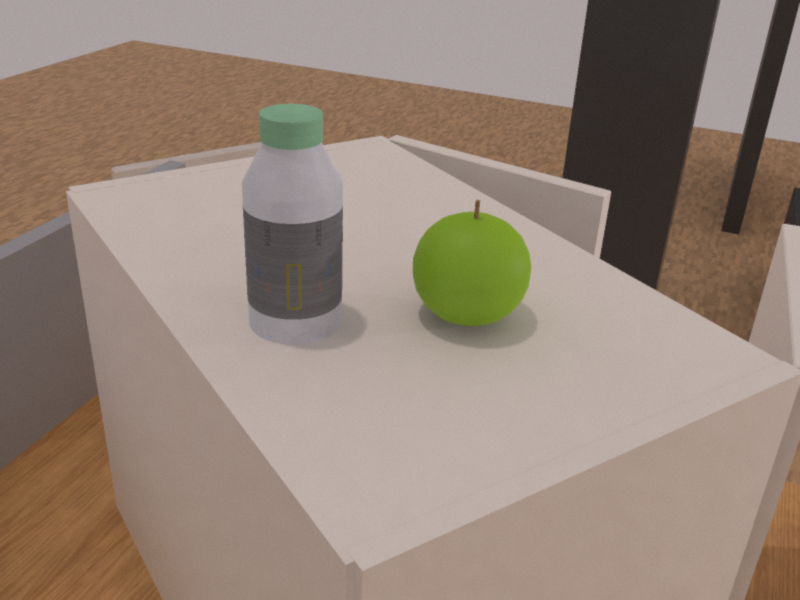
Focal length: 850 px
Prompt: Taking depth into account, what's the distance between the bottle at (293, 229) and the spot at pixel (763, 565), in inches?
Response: It's about 21.2 inches.

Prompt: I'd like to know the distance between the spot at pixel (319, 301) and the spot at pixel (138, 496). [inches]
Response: Just about 11.8 inches.

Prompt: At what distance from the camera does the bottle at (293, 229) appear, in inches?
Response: It's 16.0 inches away.

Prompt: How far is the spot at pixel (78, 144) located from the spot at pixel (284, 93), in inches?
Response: It comes to 53.5 inches.

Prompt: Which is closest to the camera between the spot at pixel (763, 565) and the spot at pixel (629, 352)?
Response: That's the spot at pixel (629, 352).

